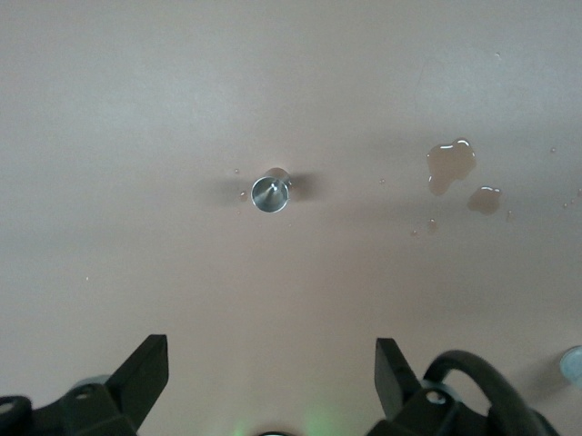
Any jigger in view? Return a boolean.
True
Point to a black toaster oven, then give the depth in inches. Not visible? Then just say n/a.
n/a
Range to the point at (84, 398)? Answer in a sentence.
I'd estimate 4.1 inches.
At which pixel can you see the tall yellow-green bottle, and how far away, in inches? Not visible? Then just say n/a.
n/a
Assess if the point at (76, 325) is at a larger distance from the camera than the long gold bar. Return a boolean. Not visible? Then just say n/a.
n/a
What is the distance between the camera and the point at (223, 331)? Answer in a sentence.
I'd estimate 25.4 inches.
